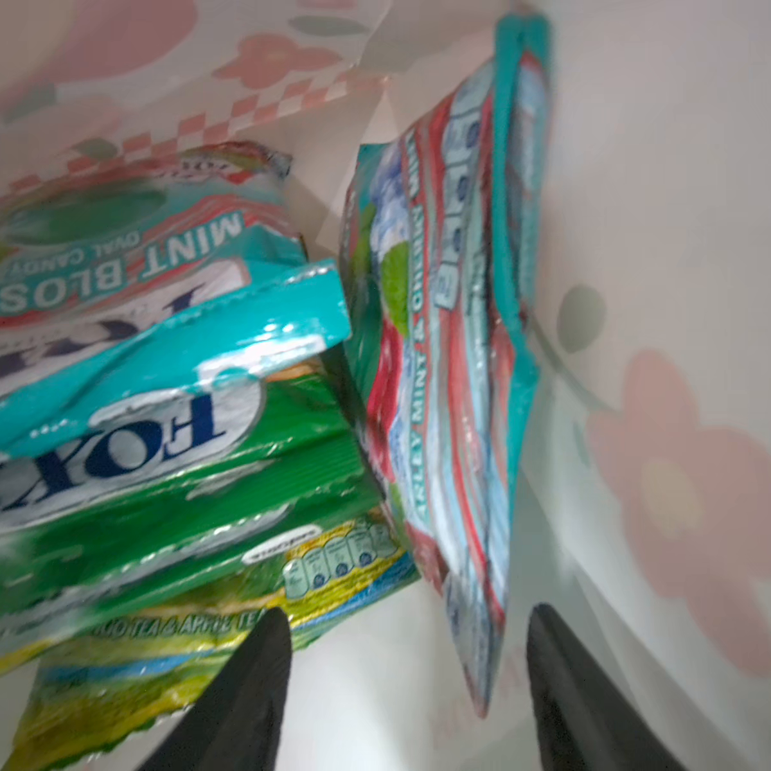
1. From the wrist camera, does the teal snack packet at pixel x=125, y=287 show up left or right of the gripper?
Left.
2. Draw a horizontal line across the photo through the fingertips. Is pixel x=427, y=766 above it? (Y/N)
N.
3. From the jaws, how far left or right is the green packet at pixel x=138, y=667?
Left 8.3 centimetres.
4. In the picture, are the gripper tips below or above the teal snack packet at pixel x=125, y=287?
Below.
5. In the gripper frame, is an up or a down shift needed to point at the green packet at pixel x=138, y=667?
Down.
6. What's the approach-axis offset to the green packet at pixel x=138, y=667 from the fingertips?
2.1 centimetres.
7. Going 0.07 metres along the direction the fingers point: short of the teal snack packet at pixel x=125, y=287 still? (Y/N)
N.
